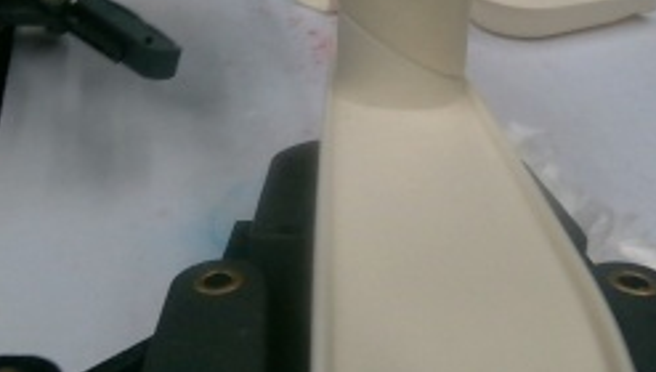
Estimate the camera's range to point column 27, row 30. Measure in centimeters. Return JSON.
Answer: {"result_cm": 33.3}
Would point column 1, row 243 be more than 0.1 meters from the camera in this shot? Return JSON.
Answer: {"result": true}
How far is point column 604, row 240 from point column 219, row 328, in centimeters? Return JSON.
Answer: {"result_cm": 16.8}
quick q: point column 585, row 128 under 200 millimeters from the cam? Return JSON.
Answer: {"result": false}
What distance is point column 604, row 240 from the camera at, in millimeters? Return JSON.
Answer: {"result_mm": 195}
